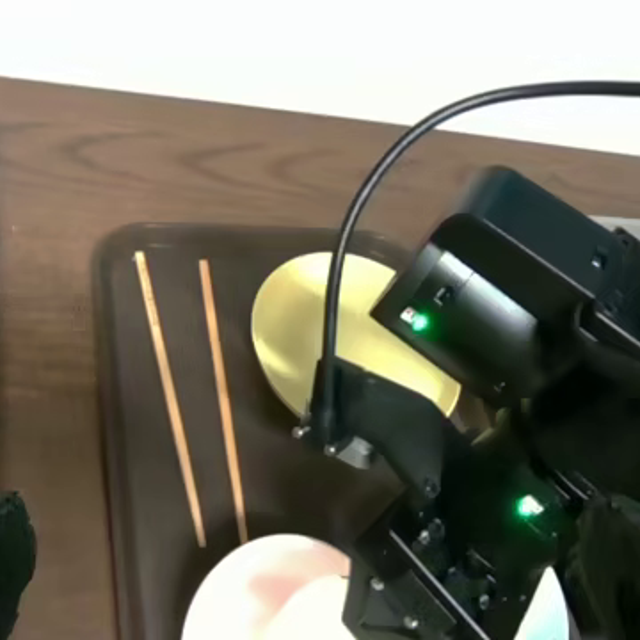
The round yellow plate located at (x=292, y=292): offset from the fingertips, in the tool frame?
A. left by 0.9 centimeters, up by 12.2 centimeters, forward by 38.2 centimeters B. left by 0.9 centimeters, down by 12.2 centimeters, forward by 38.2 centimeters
B
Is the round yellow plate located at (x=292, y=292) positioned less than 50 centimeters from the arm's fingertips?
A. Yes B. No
A
